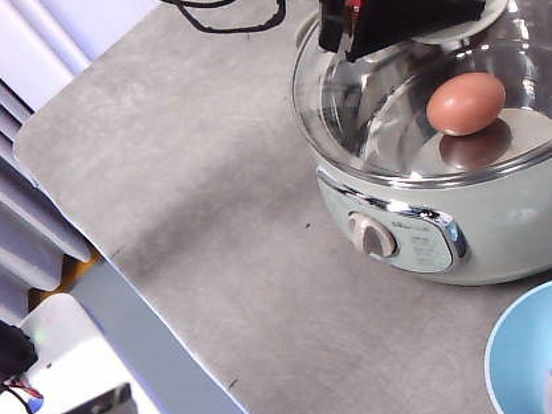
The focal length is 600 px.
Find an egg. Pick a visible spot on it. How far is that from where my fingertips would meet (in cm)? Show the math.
Where the fingertips would meet: pixel (347, 399), depth ≈ 13.4 cm
Egg: pixel (467, 101), depth ≈ 42.0 cm
Ahead = object depth - fingertip depth = 42.0 - 13.4 = 28.6 cm
Right of the fingertips ≈ 8.4 cm
Down from the fingertips ≈ -15.5 cm
Straight-line distance = √(ahead² + right² + down²) = √(28.6² + 8.4² + (-15.5)²) = 33.6 cm
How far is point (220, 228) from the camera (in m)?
0.578
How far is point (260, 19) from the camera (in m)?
0.740
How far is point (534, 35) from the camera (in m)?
0.457
